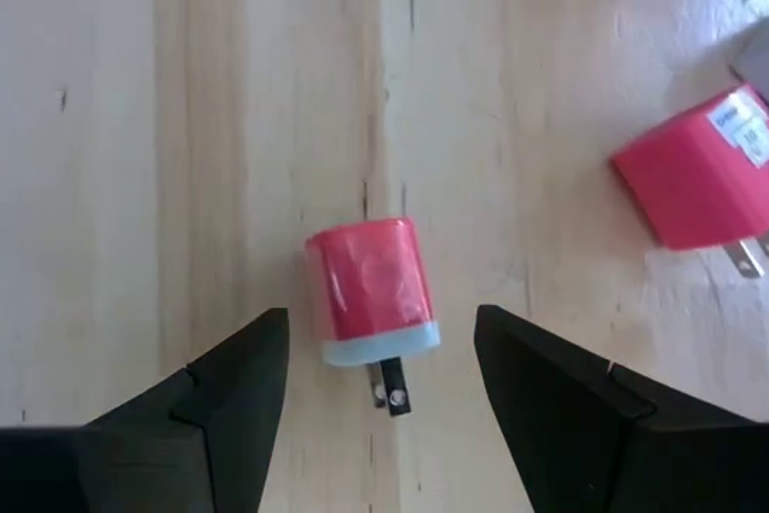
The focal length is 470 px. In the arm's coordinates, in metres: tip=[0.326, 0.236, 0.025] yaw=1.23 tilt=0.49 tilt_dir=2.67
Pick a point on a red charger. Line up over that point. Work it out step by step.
Red charger: pixel (714, 173)
Going straight down, the gripper lands at: (392, 334)
Gap right in the picture ~ 0.094 m
Gap up in the picture ~ 0.045 m
Picture right, in the arm's axes = (cos(yaw), sin(yaw)) = (cos(1.23), sin(1.23)) = (0.334, 0.942)
Picture up, in the arm's axes = (-sin(yaw), cos(yaw)) = (-0.942, 0.334)
Move = gap right * picture right + gap up * picture up = 0.094 * (0.334, 0.942) + 0.045 * (-0.942, 0.334) = (-0.011, 0.104) m
New position = tip + move = (0.326, 0.236) + (-0.011, 0.104) = (0.315, 0.340) m
Distance to move = sqrt((-0.011)**2 + 0.104**2) = 0.105 m
Already lined up (within 0.02 m)? 0.105 >= 0.02, so no
